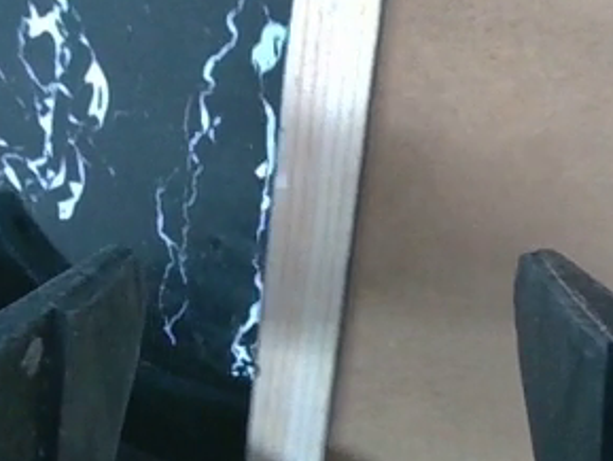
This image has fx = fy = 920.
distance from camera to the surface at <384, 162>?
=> About 16.6cm.
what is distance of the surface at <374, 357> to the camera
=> About 19.1cm.
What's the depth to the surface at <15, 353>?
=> About 10.1cm.
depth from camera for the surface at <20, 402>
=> About 9.9cm.
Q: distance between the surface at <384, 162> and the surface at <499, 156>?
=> About 2.1cm.
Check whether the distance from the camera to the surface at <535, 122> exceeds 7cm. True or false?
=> True.
